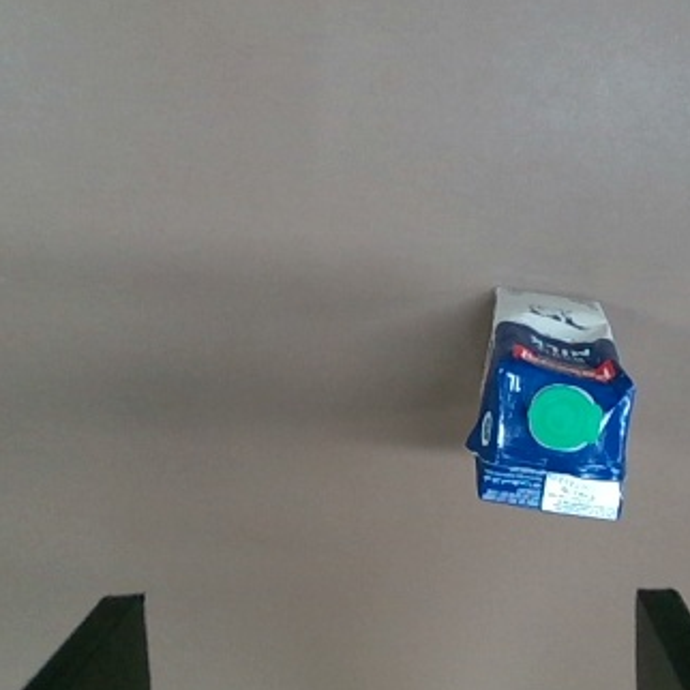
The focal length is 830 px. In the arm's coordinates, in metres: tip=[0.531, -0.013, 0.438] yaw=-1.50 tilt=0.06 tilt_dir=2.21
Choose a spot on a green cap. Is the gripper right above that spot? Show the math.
Green cap: at (562, 416)
Going straight down, the gripper lands at: (458, 293)
Error right in the image ≈ 0.056 m
Error up in the image ≈ -0.032 m
Image right, in the arm's axes = (cos(yaw), sin(yaw)) = (cos(-1.50), sin(-1.50)) = (0.071, -0.997)
Image up, in the arm's axes = (-sin(yaw), cos(yaw)) = (0.997, 0.071)
Move = error right * image right + error up * image up = 0.056 * (0.071, -0.997) + (-0.032) * (0.997, 0.071) = (-0.028, -0.058) m
Goal = tip + move = (0.531, -0.013) + (-0.028, -0.058) = (0.503, -0.071) m
Length of the move = sqrt((-0.028)^2 + (-0.058)^2) = 0.064 m
Lined up (within 0.02 m)? 0.064 >= 0.02, so no
